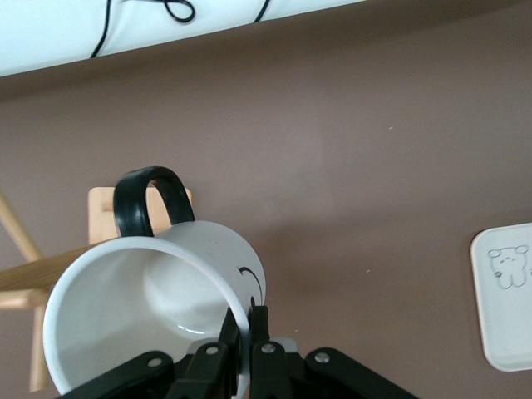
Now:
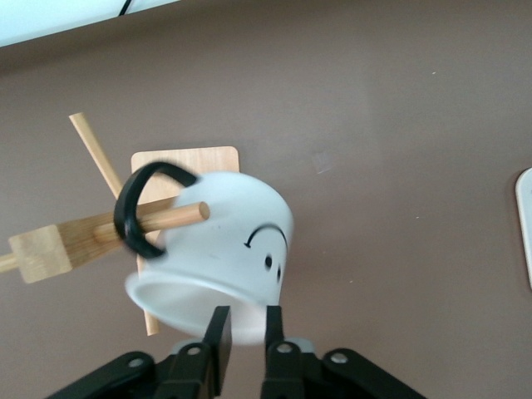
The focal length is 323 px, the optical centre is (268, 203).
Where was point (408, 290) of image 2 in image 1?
[355, 344]
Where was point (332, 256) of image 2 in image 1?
[278, 303]
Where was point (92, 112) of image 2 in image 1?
[58, 146]
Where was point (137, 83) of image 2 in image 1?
[102, 121]
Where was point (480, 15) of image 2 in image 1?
[440, 75]
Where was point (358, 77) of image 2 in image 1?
[315, 128]
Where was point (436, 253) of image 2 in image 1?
[386, 309]
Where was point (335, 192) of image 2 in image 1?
[285, 239]
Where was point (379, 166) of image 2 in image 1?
[331, 217]
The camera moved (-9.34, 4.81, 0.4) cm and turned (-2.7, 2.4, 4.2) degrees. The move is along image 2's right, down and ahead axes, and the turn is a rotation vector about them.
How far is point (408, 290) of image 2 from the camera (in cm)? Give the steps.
Same point in image 1: (355, 344)
Lens distortion: small
With the camera's turn undone = (355, 344) rotated by (2.7, -2.4, -4.2) degrees = (348, 319)
Parallax in x = 348 − 408 = -60 px
Pixels from centre = 348 − 268 = 80 px
Depth = (focal length × move right − pixels from centre × move ahead) ÷ parallax = (323 × (-9.34) − 80 × 0.4) ÷ (-60) = (-3016.82 − 32) ÷ (-60) = -3048.82 ÷ (-60) = 50.8 cm
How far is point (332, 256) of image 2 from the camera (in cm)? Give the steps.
Same point in image 1: (278, 303)
Lens distortion: small
With the camera's turn undone = (278, 303) rotated by (2.7, -2.4, -4.2) degrees = (271, 286)
Parallax in x = 271 − 332 = -61 px
Pixels from centre = 271 − 268 = 3 px
Depth = (focal length × move right − pixels from centre × move ahead) ÷ parallax = (323 × (-9.34) − 3 × 0.4) ÷ (-61) = (-3016.82 − 1.2) ÷ (-61) = -3018.02 ÷ (-61) = 49.5 cm
